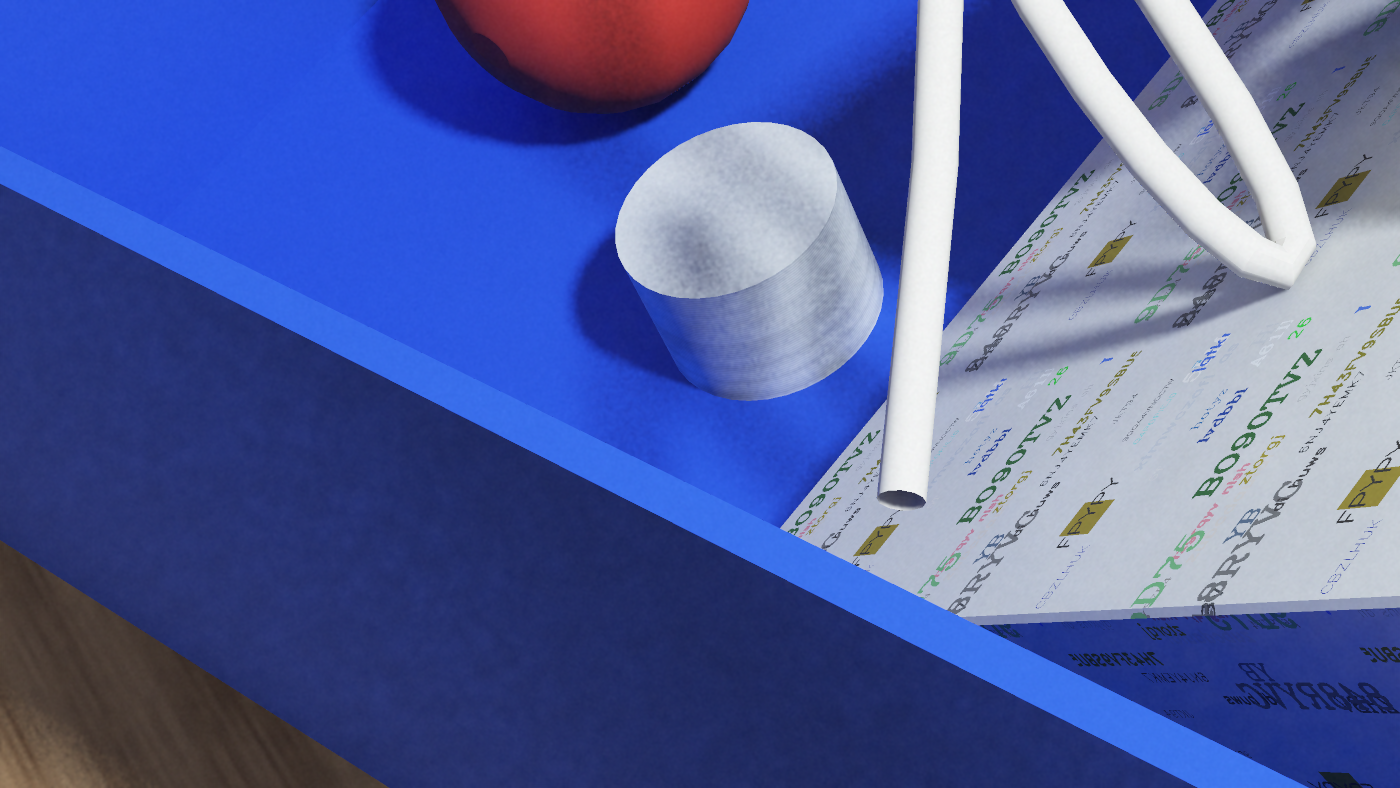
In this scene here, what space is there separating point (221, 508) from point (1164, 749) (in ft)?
0.653

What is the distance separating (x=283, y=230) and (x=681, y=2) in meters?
0.106

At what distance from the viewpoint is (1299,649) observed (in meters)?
0.301

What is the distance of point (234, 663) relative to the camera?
0.507 meters

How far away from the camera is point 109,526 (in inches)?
19.11

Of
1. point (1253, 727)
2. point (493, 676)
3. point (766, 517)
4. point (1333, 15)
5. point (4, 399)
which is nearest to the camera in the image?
point (1253, 727)

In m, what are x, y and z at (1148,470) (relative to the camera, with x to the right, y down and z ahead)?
(0.054, 0.009, 0.351)

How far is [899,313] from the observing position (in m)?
0.351

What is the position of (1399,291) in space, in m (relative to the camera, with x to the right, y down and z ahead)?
(0.081, -0.012, 0.335)

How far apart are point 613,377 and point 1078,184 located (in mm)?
111

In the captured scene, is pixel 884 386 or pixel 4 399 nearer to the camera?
pixel 4 399

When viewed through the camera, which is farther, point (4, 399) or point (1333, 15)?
point (4, 399)

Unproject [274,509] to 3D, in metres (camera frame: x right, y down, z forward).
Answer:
(-0.058, 0.016, 0.396)

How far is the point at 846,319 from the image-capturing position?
0.518m

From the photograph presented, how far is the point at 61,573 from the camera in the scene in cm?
55.4

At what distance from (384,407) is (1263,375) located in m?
0.105

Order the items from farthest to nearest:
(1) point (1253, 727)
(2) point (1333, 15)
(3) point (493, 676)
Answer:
(2) point (1333, 15) → (3) point (493, 676) → (1) point (1253, 727)

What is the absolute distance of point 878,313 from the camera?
527mm

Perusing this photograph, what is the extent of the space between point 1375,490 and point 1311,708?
2.6 centimetres

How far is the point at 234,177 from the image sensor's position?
24.17 inches

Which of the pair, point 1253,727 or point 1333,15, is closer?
point 1253,727

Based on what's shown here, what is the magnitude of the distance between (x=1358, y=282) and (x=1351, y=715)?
63mm

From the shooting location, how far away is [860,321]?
1.710 ft
